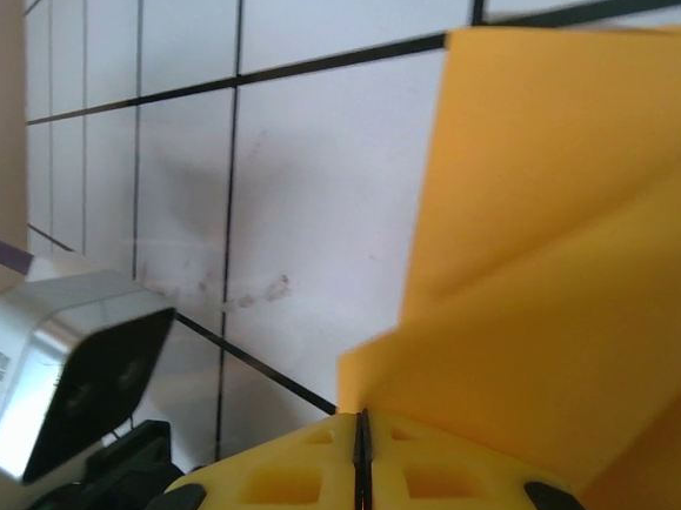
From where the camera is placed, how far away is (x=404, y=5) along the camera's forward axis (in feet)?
0.371

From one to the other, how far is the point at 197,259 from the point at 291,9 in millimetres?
105

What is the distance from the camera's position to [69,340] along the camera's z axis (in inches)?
4.05

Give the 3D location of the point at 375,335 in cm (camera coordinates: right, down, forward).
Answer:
(0.9, 2.1, 12.3)

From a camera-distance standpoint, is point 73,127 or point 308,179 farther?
point 73,127

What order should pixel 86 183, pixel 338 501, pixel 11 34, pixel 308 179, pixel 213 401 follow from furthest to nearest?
pixel 11 34 → pixel 86 183 → pixel 213 401 → pixel 308 179 → pixel 338 501

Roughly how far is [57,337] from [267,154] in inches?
3.35

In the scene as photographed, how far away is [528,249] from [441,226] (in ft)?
0.068

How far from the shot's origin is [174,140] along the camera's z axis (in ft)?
0.697

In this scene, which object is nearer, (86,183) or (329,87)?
(329,87)

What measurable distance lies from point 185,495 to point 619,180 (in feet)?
0.267

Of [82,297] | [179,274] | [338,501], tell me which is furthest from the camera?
[179,274]

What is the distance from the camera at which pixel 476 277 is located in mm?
96

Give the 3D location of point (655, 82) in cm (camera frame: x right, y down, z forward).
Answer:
(4.9, -2.7, 7.1)

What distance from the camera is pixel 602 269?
7.4cm

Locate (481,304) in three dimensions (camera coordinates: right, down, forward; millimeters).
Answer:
(25, 9, 83)

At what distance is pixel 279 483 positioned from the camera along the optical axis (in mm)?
71

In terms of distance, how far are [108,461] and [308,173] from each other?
0.120 meters

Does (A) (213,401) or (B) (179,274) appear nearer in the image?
(A) (213,401)

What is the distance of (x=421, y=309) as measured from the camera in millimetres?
108

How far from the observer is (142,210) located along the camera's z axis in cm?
24.4

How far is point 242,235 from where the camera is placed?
0.562ft

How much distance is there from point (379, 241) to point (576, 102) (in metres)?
0.057
